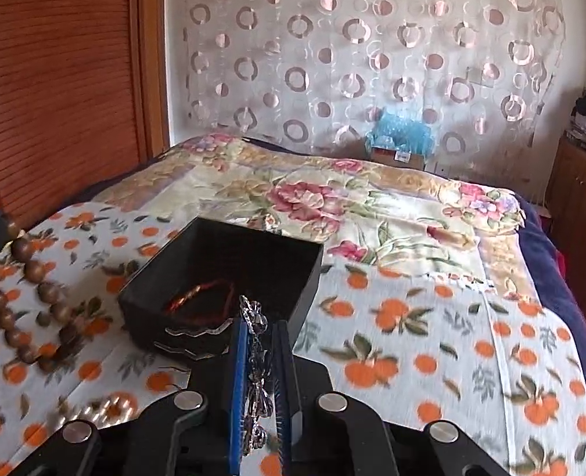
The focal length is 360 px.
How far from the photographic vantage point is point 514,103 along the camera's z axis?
1617mm

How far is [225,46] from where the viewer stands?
193.8cm

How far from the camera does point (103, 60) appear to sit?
0.987 meters

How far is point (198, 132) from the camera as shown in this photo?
7.473ft

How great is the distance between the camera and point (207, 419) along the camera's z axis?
7.5cm

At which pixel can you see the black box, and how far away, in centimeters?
[226,281], 33.0 centimeters

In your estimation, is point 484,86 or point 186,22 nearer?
point 484,86

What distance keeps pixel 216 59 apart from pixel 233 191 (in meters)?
1.275

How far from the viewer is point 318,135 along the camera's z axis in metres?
2.095

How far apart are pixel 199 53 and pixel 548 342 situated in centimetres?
228.3

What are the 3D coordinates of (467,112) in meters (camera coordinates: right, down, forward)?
(0.991, -0.697, 1.758)

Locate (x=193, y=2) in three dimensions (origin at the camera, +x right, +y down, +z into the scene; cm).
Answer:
(-58.5, -147.6, 181.9)

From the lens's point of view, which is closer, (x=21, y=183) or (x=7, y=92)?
(x=7, y=92)

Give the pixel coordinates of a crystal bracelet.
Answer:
[258, 374]

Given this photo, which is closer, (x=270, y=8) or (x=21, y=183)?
(x=21, y=183)

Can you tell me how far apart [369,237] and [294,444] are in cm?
92.7

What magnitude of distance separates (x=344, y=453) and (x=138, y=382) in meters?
0.227

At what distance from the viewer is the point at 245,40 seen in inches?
74.44

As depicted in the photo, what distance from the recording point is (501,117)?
1.686 meters
